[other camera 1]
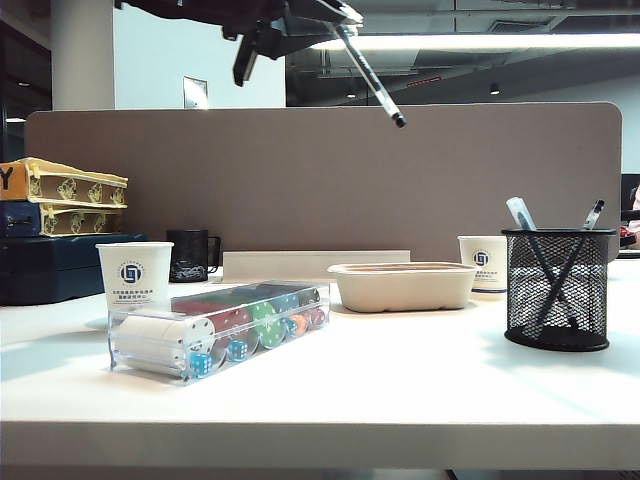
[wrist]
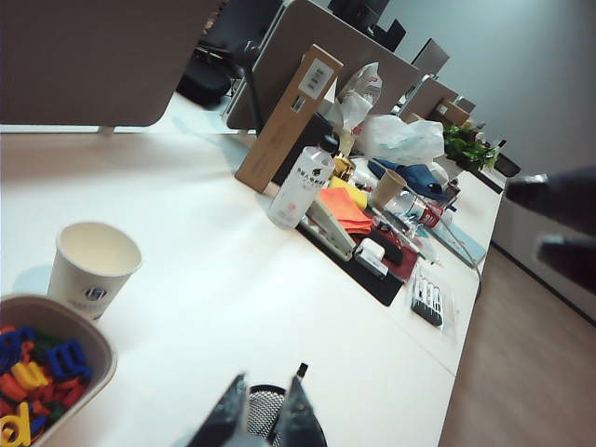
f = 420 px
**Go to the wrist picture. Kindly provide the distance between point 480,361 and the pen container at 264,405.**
255.4 cm

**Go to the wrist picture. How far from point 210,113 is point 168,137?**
25.7 cm

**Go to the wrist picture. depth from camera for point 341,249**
84.1 cm

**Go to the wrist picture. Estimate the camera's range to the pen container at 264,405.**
36.2 cm

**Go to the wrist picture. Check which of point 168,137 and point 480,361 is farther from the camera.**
point 480,361

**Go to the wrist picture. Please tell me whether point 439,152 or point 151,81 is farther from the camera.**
point 439,152

